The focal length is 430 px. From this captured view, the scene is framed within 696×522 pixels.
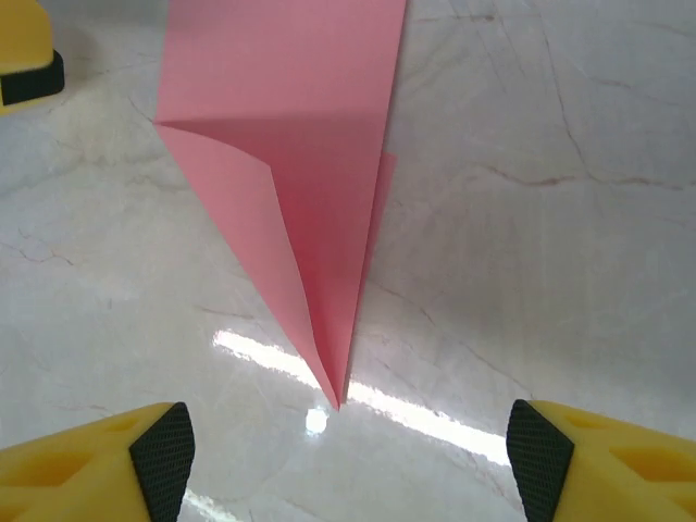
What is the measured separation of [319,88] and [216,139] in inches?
1.76

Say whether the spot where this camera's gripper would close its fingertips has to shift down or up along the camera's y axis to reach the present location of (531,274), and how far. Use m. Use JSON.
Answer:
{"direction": "up", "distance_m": 0.031}

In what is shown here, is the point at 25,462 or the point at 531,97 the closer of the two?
the point at 25,462

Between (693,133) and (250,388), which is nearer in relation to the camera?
(693,133)

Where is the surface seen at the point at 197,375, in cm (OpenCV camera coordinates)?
(-6.0, 4.7, 17.6)

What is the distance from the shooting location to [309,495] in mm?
165

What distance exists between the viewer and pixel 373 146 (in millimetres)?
145

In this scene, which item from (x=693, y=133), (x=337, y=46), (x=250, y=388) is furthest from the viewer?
(x=250, y=388)

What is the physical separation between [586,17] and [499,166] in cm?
4.8

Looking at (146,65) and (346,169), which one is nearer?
(346,169)

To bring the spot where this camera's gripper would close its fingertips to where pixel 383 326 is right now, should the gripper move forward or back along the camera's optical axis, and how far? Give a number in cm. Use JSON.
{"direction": "forward", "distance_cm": 5.7}

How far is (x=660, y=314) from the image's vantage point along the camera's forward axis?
0.124 m

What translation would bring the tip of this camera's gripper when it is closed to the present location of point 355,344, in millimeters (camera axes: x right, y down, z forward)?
(3, -6, 61)

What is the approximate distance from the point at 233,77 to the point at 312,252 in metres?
0.072

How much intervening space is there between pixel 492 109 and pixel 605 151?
0.035m

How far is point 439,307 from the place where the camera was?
143 mm

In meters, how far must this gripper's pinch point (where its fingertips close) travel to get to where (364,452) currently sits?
0.073

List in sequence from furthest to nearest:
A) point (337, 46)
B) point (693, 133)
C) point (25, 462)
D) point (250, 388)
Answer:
point (250, 388) > point (337, 46) > point (693, 133) > point (25, 462)

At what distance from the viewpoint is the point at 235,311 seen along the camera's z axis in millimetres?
168

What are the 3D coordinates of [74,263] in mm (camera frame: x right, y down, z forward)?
(-121, 1, 191)

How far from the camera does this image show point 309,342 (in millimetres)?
159

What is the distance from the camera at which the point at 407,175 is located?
0.468 feet

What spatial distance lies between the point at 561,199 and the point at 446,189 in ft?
0.113

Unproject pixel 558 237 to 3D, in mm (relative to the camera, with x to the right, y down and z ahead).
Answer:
(66, -8, 130)

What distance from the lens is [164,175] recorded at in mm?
172

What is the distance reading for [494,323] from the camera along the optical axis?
0.453 feet
